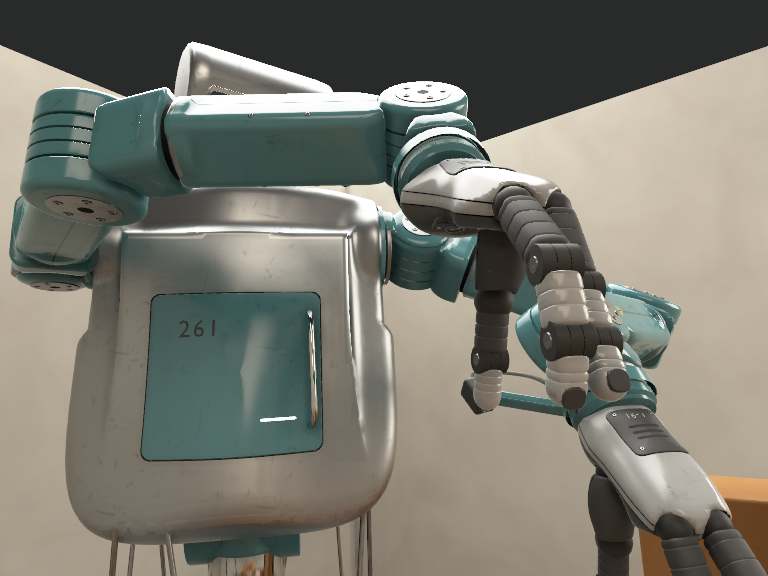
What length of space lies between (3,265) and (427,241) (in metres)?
1.40

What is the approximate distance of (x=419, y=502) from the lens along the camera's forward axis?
7.467 feet

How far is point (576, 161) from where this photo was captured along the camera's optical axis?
6.640ft

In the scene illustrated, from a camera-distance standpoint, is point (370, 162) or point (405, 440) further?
point (405, 440)

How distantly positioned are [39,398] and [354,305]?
1.32 m

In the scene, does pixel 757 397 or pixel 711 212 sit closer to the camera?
pixel 757 397

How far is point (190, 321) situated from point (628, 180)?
1.79m

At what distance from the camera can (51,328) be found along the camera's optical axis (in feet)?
5.05

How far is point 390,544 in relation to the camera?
2.34m

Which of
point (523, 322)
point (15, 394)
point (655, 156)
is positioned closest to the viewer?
point (523, 322)

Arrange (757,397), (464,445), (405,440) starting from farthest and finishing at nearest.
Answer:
(405,440) > (464,445) > (757,397)

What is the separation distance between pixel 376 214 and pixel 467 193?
45.5cm

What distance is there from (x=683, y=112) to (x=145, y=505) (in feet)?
6.67

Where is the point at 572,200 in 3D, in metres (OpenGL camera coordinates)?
(0.754, 0.350, -2.015)

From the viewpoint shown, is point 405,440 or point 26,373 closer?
point 26,373

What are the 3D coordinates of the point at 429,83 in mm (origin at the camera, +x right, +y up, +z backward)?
(35, 157, -386)

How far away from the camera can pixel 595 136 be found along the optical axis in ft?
6.53

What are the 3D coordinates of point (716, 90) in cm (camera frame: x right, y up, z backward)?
(115.9, 68.8, -175.6)

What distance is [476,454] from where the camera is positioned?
7.012ft

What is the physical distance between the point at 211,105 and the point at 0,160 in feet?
4.99

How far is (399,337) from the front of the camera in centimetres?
244.6

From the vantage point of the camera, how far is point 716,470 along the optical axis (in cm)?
163.3

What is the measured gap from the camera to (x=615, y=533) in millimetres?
315
